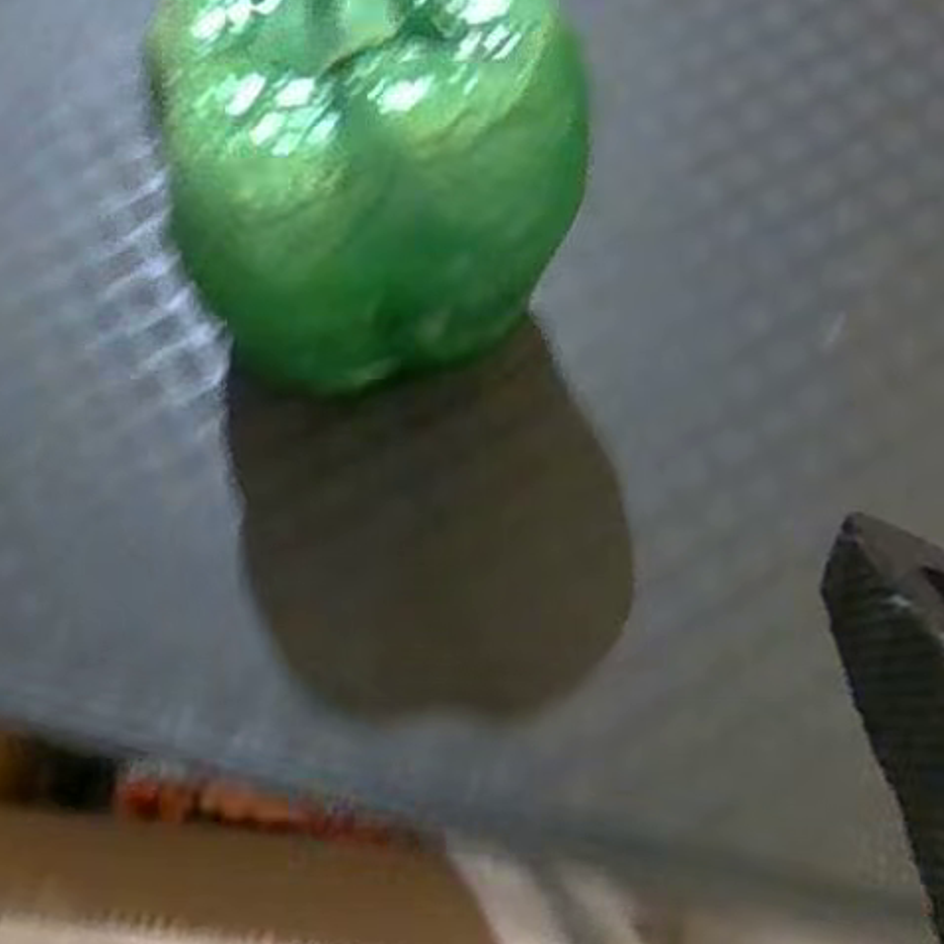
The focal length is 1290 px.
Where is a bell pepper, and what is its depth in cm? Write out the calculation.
Location: (362, 44)
Edge pixels: (169, 182), (583, 71)
Span in pixels = sqrt((583 - 169)**2 + (182 - 71)**2) = 429 px
Real span ~ 6.7 cm
Distance = focal length * real span / span in pixels = 1290 * 6.7 / 429 = 20.1 cm
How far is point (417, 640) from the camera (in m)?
0.234
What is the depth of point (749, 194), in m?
0.263
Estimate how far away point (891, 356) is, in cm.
24.9
